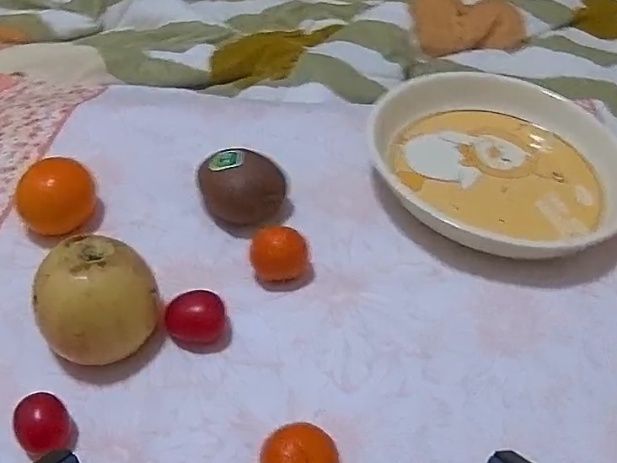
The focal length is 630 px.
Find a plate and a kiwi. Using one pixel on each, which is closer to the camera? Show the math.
Plate: at (431, 94), depth ≈ 46.6 cm
Kiwi: at (244, 190), depth ≈ 38.6 cm
Compare the depths: 38.6 < 46.6
Closer: kiwi
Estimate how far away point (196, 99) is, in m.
0.523
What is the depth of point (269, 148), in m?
0.462
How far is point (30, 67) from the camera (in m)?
0.849
